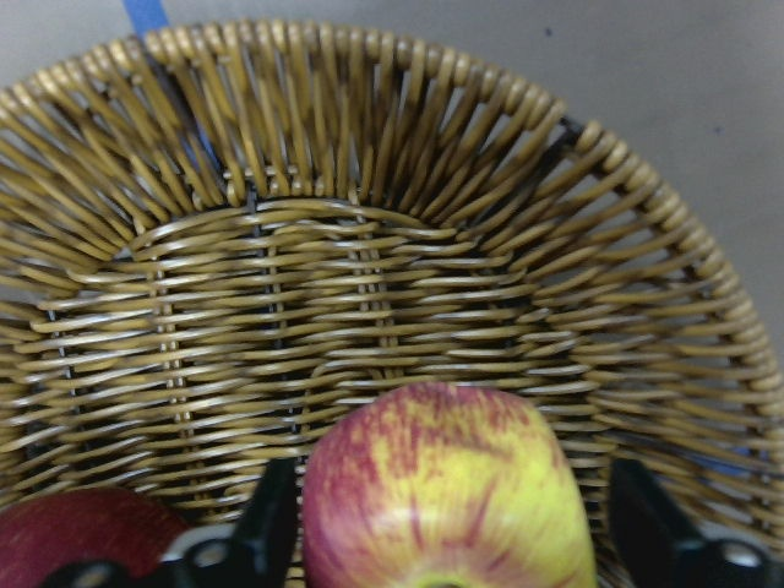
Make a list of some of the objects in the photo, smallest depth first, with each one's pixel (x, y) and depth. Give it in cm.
- dark red apple: [38, 535], 13.0 cm
- brown wicker basket: [219, 244], 15.9 cm

